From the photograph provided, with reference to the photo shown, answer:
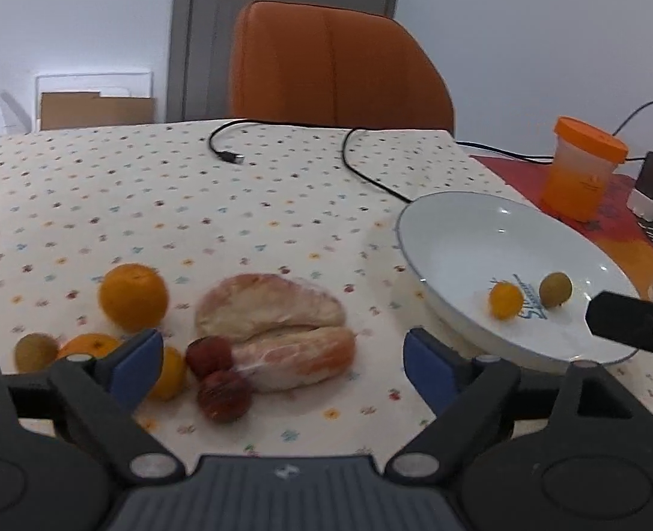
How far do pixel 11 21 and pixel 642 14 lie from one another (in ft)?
6.348

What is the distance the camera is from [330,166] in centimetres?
46.8

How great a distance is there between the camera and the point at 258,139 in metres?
0.500

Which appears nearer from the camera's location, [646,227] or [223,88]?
[646,227]

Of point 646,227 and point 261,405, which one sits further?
point 646,227

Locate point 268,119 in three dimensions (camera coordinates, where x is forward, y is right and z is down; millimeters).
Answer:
(583, -77, -198)

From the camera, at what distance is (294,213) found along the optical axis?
0.373m

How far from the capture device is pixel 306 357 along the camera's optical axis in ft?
0.719

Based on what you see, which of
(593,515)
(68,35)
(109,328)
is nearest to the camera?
(593,515)

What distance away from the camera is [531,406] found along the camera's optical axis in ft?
0.293

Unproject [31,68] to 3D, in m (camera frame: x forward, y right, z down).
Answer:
(1.285, -1.094, -0.719)

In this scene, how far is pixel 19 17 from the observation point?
3.777 feet

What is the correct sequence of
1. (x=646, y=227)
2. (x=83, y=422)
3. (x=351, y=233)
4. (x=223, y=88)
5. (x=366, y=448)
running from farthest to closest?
(x=223, y=88) → (x=646, y=227) → (x=351, y=233) → (x=366, y=448) → (x=83, y=422)

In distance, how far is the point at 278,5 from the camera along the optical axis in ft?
2.015

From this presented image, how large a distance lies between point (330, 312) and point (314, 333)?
2.4 centimetres

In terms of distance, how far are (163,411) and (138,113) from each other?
1557 millimetres

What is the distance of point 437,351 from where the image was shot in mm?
123

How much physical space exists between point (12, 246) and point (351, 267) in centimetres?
24.9

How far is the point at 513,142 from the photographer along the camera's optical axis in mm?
1165

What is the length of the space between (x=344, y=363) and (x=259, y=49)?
50.2 centimetres

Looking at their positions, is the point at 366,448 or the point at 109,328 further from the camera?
the point at 109,328

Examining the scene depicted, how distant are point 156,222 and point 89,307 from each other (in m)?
0.104

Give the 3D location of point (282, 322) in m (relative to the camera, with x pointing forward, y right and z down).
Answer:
(0.256, -0.025, 0.033)
